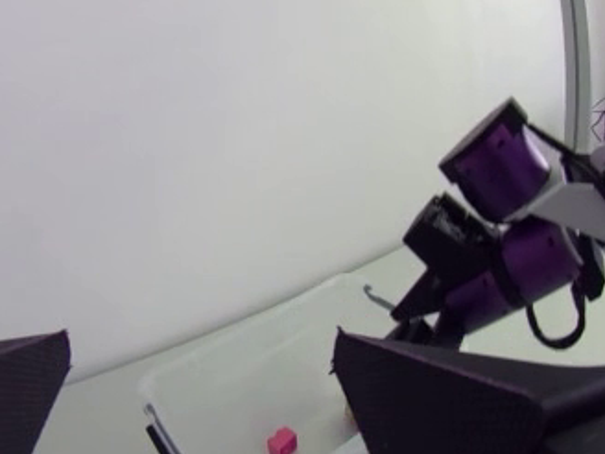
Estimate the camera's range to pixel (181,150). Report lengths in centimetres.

58.0

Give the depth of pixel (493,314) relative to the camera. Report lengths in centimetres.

33.8

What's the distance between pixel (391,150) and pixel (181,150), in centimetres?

42.6

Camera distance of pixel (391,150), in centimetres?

81.4

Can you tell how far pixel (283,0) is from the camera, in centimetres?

59.4

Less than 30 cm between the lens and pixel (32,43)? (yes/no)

No.

